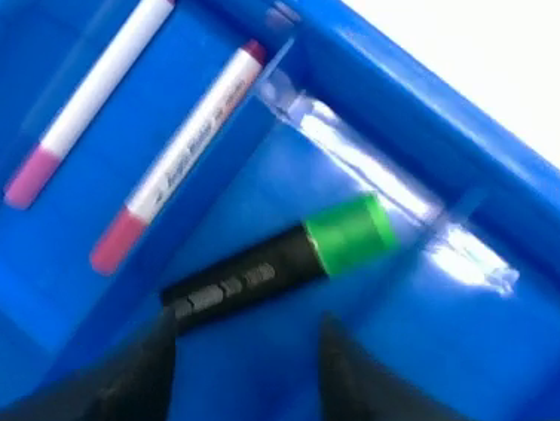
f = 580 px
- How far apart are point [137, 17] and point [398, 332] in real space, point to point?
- Point [398, 332] lies at a distance from point [137, 17] of about 17.7 centimetres.
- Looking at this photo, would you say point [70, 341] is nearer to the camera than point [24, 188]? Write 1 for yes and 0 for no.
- 1
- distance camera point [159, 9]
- The z-distance from the camera to point [159, 9] is 25.8 centimetres.
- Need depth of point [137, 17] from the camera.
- The image puts point [137, 17] at a depth of 25.7 centimetres.
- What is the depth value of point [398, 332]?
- The camera is separated from point [398, 332] by 25.1 centimetres.
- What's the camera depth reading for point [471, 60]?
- The camera depth at point [471, 60] is 25.3 centimetres.
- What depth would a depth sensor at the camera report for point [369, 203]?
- The image puts point [369, 203] at a depth of 24.1 centimetres.
